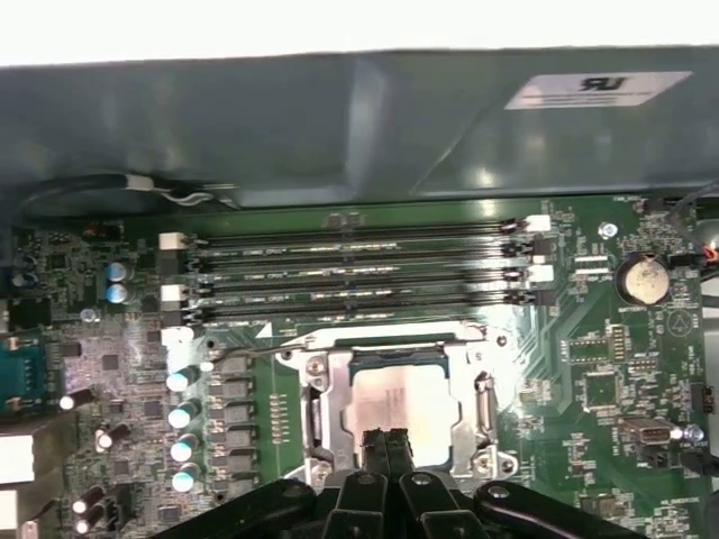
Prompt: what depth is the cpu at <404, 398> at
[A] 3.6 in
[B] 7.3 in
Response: [B] 7.3 in

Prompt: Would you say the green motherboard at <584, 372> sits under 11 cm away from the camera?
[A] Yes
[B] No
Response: [B] No

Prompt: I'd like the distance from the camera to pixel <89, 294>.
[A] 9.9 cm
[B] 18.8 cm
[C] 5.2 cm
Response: [B] 18.8 cm

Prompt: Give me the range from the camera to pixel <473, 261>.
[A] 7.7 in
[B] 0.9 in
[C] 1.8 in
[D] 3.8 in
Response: [A] 7.7 in

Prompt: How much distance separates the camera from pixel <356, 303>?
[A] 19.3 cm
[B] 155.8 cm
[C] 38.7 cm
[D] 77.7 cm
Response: [A] 19.3 cm

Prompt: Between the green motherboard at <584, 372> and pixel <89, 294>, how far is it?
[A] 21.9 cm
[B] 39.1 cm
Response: [A] 21.9 cm

